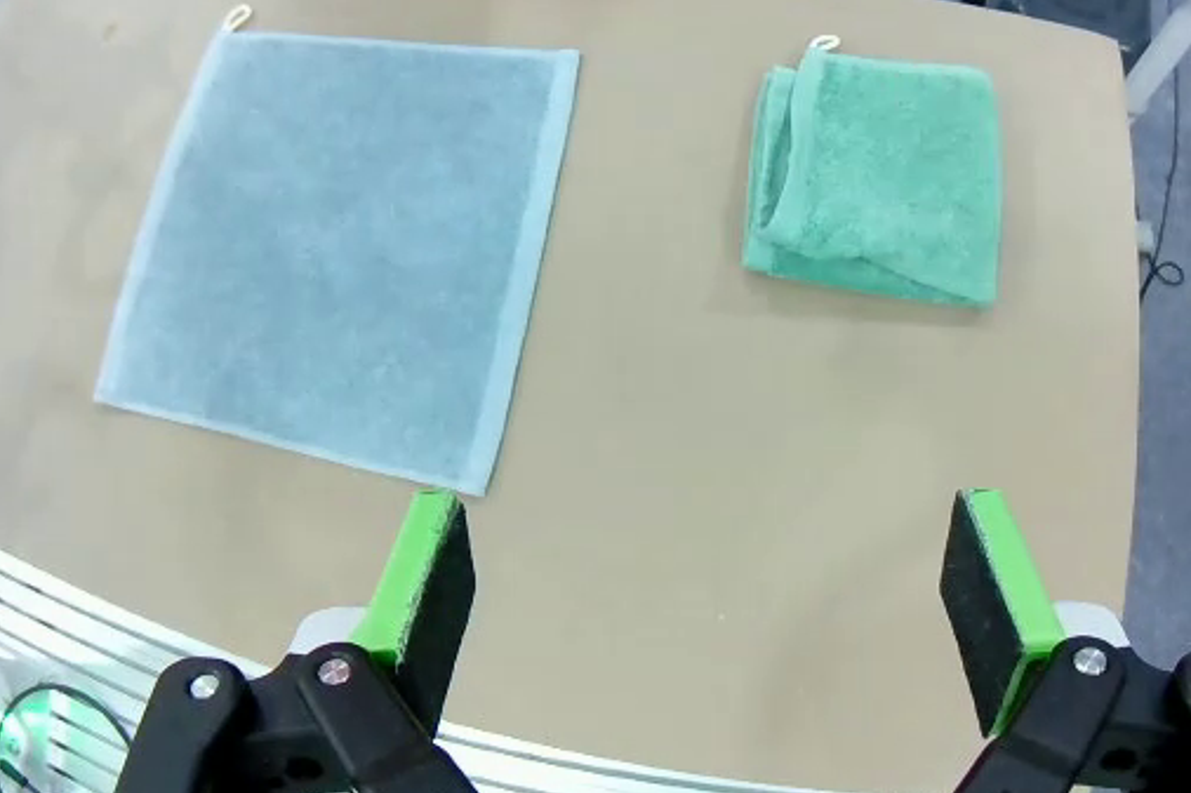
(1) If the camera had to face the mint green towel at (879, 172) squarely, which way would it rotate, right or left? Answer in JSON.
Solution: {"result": "right"}
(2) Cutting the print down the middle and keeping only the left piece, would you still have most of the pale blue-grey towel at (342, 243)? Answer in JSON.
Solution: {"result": "yes"}
